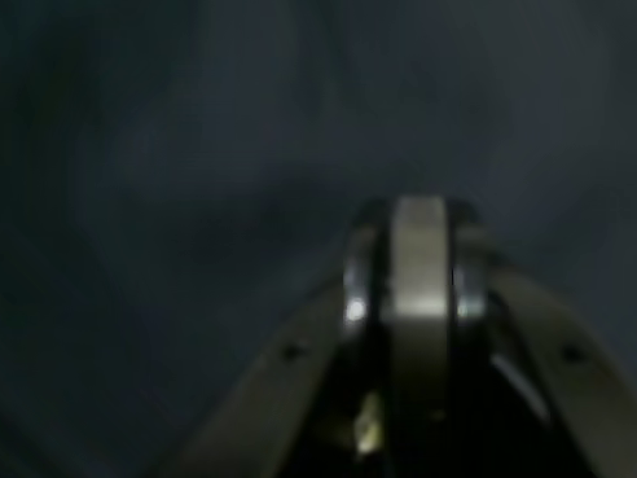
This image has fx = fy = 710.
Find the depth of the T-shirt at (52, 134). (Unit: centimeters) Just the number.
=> 19.6
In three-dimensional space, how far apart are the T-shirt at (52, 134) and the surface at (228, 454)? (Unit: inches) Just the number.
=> 5.8
